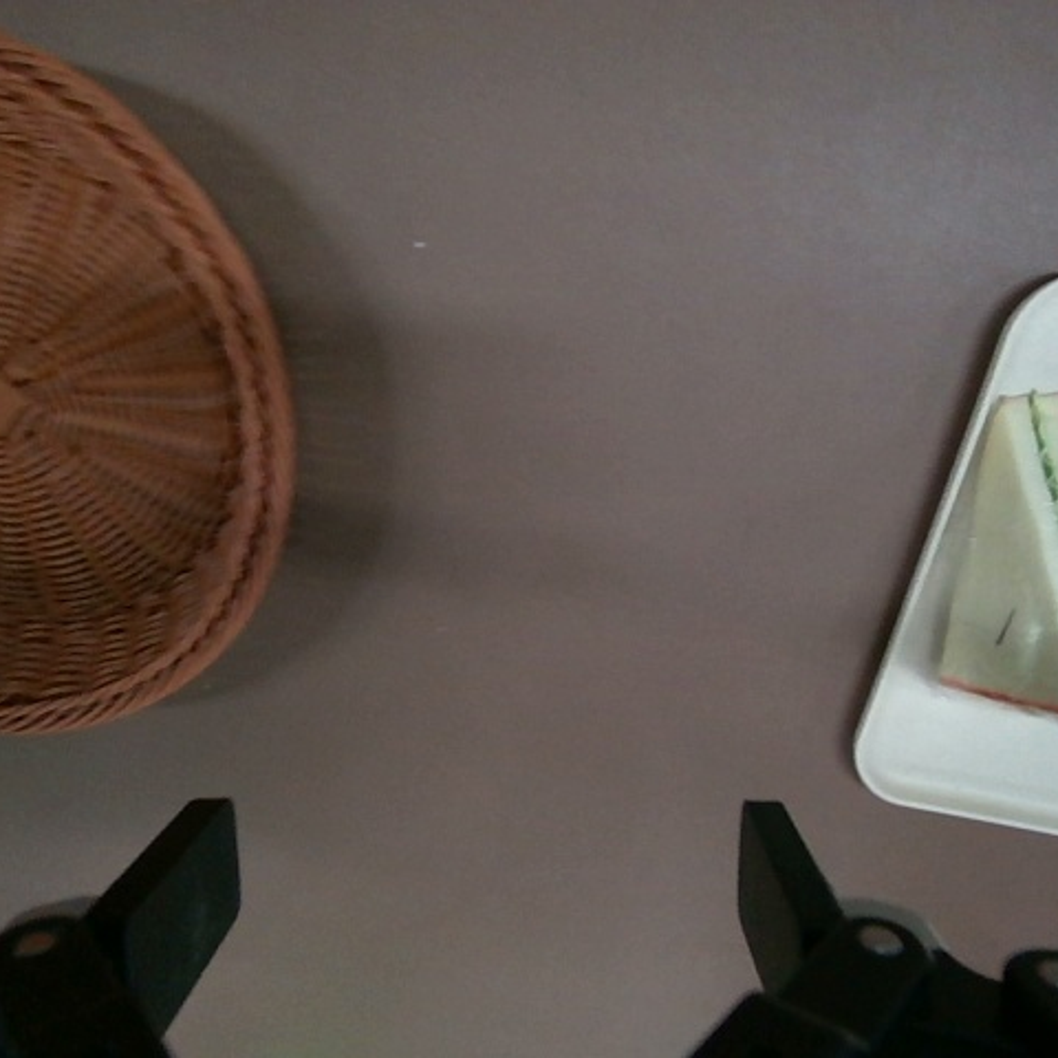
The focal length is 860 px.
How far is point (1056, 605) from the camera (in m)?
0.310
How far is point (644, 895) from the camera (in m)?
0.472
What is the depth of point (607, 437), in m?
0.389
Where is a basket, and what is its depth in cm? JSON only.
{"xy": [25, 422], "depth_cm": 37.9}
